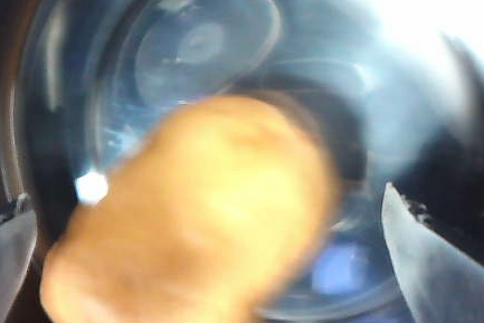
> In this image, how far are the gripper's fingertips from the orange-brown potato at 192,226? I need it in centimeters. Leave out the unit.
1.5
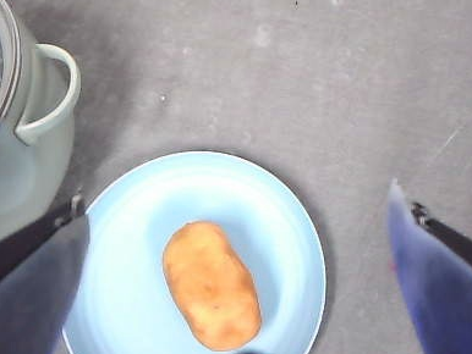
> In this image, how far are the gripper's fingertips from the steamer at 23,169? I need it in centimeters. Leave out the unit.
29.1
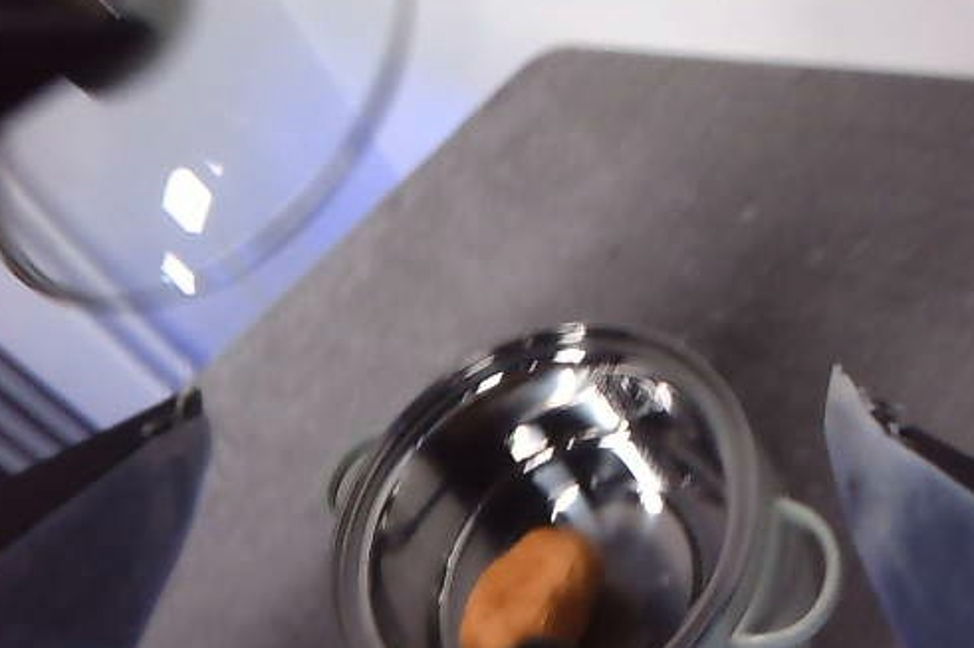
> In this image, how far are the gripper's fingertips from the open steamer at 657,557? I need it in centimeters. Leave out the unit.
43.4
